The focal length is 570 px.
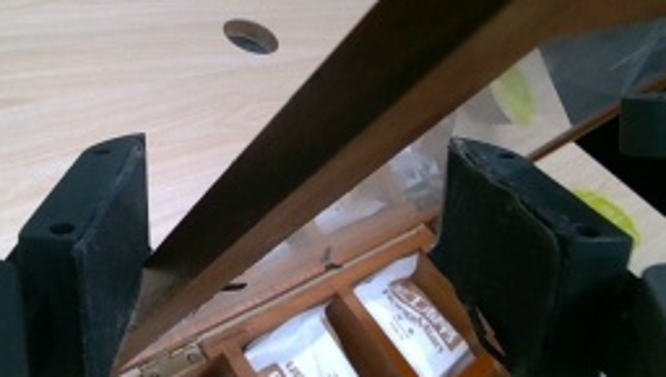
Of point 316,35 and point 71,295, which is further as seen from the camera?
point 316,35

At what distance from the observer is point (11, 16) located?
1.171 feet

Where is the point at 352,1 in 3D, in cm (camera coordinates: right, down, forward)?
(2.0, -19.8, 59.3)

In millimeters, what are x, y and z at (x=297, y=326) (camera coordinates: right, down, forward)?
(-16, 58, 245)

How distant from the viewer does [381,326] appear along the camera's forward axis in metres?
0.27

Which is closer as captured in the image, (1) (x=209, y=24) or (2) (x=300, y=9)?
(1) (x=209, y=24)

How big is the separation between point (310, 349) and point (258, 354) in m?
0.03

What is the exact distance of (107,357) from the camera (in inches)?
2.92

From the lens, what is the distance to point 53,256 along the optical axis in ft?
0.21

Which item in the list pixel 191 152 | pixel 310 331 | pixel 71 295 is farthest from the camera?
pixel 191 152

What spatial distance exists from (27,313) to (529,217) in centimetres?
6.4

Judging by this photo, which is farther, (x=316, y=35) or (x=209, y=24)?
(x=316, y=35)

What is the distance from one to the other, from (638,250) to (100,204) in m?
0.49

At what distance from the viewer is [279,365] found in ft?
0.77

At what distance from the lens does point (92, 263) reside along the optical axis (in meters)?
0.07

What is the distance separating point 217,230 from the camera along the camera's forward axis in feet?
0.24

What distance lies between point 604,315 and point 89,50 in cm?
37.3

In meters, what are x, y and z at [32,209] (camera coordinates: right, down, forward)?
(-0.153, 0.011, 0.270)

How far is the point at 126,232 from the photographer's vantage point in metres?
0.08

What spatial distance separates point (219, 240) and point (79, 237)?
0.02 meters

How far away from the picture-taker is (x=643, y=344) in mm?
68

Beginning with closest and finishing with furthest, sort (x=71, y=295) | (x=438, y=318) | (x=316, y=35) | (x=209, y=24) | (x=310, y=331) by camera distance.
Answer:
(x=71, y=295) < (x=310, y=331) < (x=438, y=318) < (x=209, y=24) < (x=316, y=35)

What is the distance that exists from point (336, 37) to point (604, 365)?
0.48 m
